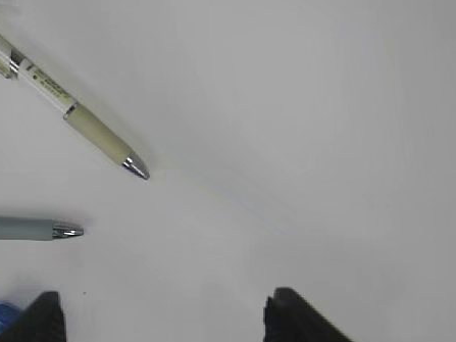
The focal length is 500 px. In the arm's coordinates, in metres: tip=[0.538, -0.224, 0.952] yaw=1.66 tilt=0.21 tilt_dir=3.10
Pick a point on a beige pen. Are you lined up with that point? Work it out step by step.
Beige pen: pixel (45, 85)
Going straight down, the gripper lands at: (150, 182)
Offset right in the image ≈ -0.054 m
Offset up in the image ≈ 0.052 m
Image right, in the arm's axes = (cos(yaw), sin(yaw)) = (cos(1.66), sin(1.66)) = (-0.089, 0.996)
Image up, in the arm's axes = (-sin(yaw), cos(yaw)) = (-0.996, -0.089)
Move = offset right · image right + offset up · image up = -0.054 · (-0.089, 0.996) + 0.052 · (-0.996, -0.089) = (-0.047, -0.058) m
Target = tip + move = (0.538, -0.224) + (-0.047, -0.058) = (0.491, -0.282) m
Length of the move = √((-0.047)² + (-0.058)²) = 0.075 m
Lined up (within 0.02 m)? 0.075 ≥ 0.02, so no
